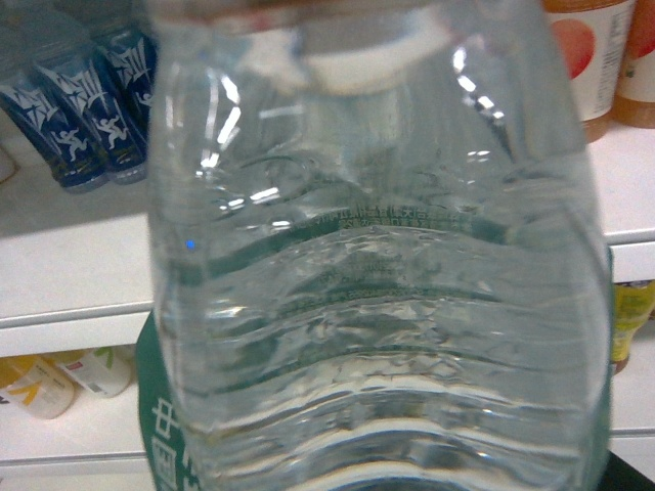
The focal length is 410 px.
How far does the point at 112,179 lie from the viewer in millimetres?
516

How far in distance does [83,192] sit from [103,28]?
19.9 cm

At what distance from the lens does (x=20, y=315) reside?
357mm

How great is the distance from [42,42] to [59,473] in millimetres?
590

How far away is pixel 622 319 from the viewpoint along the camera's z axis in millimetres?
415

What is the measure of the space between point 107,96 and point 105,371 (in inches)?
15.70

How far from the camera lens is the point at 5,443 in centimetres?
62.8

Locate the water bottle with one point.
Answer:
(378, 267)

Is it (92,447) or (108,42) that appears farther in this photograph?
(92,447)

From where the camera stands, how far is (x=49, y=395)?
61.6 cm

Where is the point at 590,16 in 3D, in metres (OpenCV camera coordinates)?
(0.174, -0.165, 0.279)

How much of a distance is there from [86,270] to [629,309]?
530 millimetres

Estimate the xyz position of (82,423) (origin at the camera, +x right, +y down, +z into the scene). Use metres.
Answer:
(-0.389, 0.257, 0.623)

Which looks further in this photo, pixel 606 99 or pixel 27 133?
pixel 27 133

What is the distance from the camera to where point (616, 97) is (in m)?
0.347

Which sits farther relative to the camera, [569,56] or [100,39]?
[100,39]

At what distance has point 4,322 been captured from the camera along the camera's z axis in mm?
360

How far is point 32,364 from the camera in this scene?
1.940 ft
